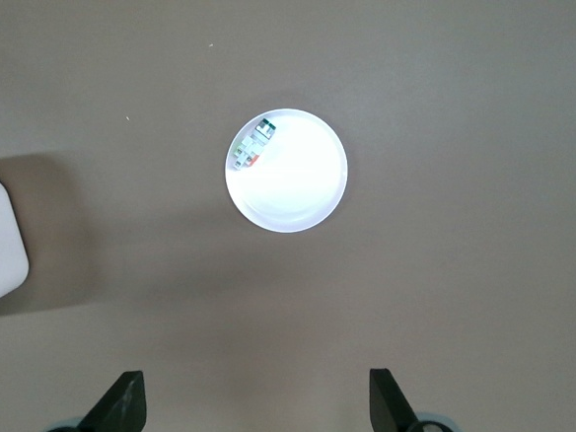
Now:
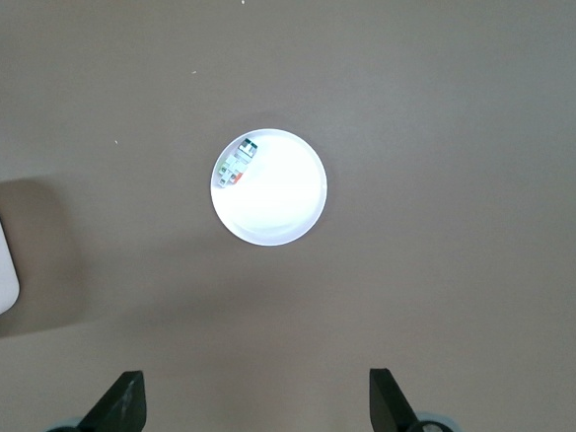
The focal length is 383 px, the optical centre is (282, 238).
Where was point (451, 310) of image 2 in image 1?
[471, 305]
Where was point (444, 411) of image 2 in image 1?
[457, 408]
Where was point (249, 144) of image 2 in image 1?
[266, 125]
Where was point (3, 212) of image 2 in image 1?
[12, 188]
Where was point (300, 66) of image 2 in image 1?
[324, 41]
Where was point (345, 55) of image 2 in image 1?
[374, 30]
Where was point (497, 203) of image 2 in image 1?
[528, 196]
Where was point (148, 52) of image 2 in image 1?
[162, 22]
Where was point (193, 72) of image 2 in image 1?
[210, 45]
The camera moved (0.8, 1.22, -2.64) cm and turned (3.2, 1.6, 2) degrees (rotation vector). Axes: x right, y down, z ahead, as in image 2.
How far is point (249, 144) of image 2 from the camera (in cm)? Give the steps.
Match in image 1: (266, 125)
Lens distortion: small
Corrected for the turn = (266, 125) rotated by (-3.2, -1.6, -2) degrees = (252, 149)
Parallax in y = 149 − 144 = 5 px, too small to triangulate
Depth by eye ≈ 58.9 cm
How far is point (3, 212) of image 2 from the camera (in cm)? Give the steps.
Match in image 1: (12, 188)
Lens distortion: small
Corrected for the turn = (12, 188) rotated by (-3.2, -1.6, -2) degrees = (-4, 219)
Parallax in x = -4 − 3 = -7 px, too small to triangulate
Depth by eye ≈ 63.0 cm
